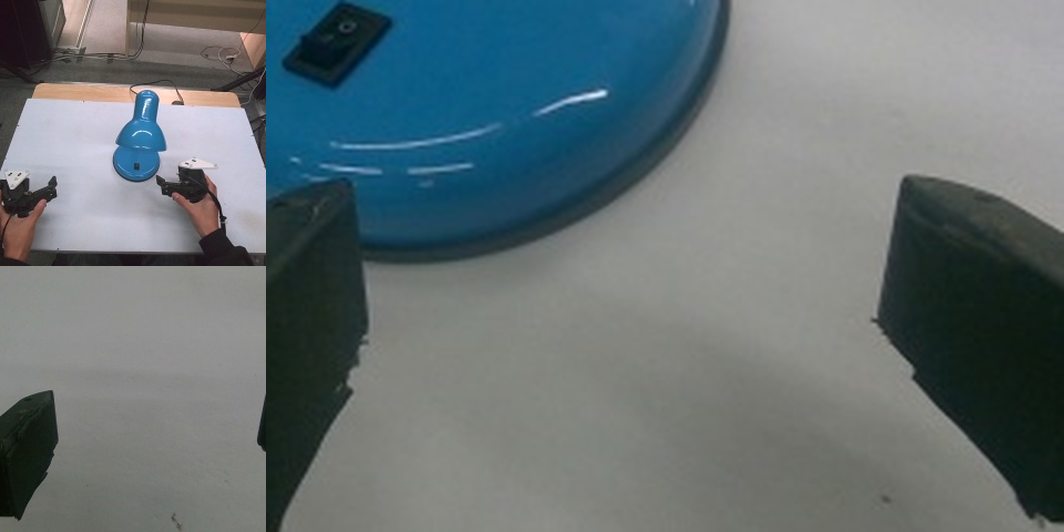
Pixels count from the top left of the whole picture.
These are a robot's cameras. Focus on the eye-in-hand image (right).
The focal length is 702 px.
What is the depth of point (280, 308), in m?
0.073
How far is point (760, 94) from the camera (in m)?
0.164
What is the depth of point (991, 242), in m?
0.078
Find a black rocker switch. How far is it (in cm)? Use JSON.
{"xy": [335, 43], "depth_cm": 15.2}
